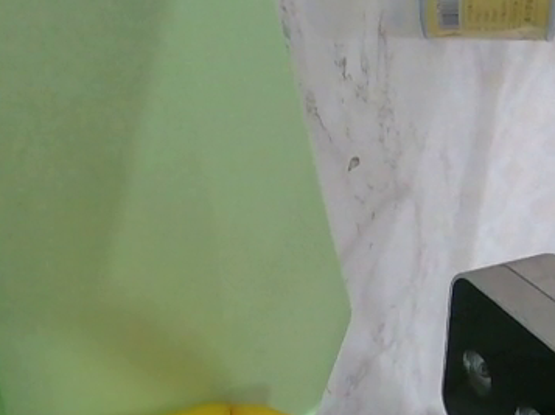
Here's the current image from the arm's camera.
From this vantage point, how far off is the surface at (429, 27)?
The depth is 33 cm.
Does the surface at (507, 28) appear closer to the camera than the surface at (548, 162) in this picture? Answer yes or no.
yes
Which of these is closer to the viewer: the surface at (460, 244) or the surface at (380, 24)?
The surface at (380, 24), it seems.
